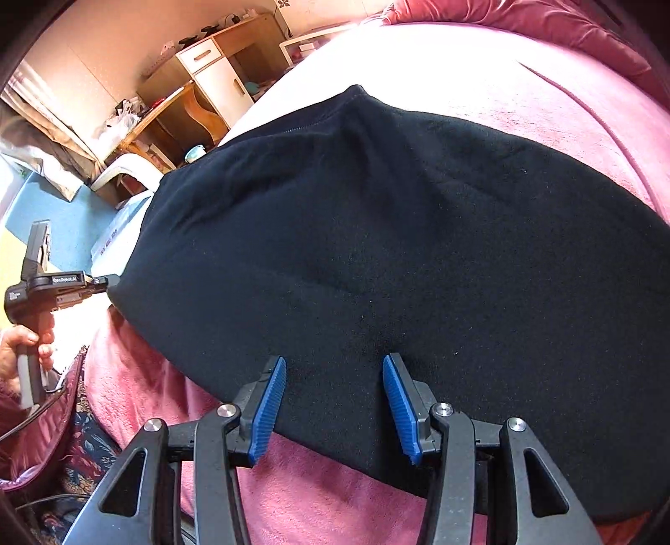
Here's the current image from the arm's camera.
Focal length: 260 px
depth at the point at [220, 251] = 6.6 inches.
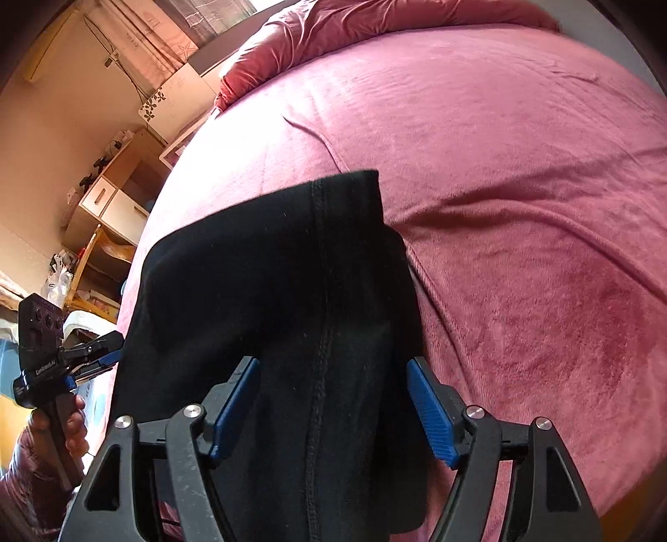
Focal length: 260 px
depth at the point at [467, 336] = 5.2 inches.
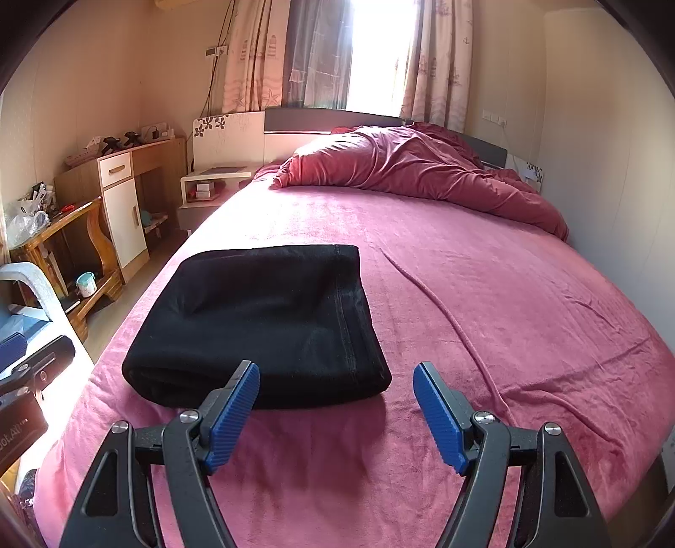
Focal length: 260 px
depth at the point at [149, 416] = 8.4 inches.
